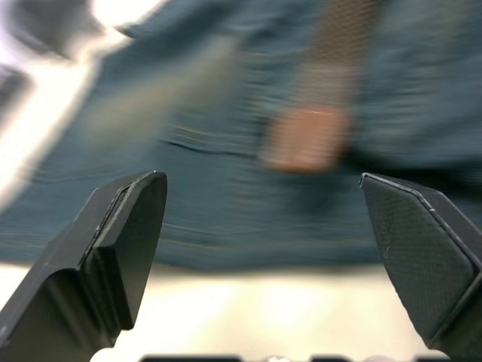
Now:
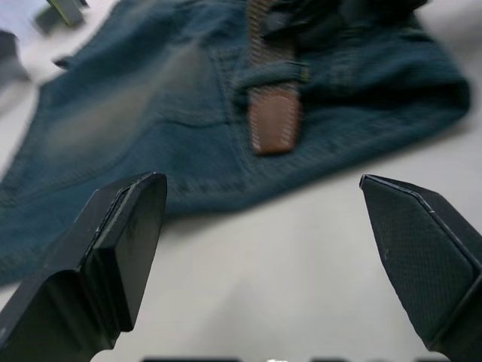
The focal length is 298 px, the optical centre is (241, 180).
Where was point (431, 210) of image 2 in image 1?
on the gripper
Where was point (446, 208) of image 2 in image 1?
on the gripper
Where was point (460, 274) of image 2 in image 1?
on the gripper
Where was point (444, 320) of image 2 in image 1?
on the gripper
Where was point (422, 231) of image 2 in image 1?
on the gripper
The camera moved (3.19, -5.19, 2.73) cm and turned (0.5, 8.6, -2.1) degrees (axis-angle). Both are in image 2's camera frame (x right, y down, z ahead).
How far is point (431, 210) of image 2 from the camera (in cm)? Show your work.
Match in image 1: it moves with the camera, so can't triangulate
Depth by eye ≈ 6.7 cm
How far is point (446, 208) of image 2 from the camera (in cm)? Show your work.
Match in image 1: it moves with the camera, so can't triangulate
Depth by eye ≈ 6.8 cm
